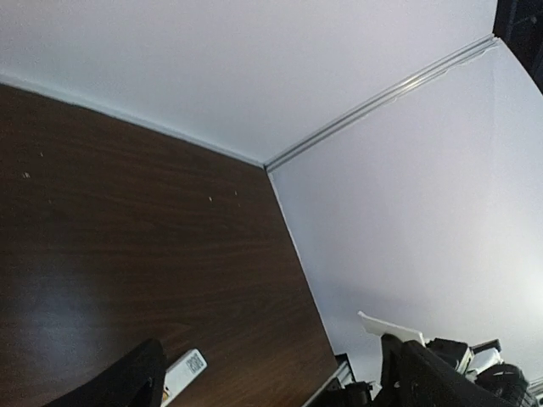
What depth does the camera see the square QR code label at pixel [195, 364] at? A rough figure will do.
Around 40 centimeters.

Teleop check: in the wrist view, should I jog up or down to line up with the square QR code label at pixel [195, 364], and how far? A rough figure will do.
Down by 30 centimeters.

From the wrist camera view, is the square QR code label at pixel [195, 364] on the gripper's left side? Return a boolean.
True

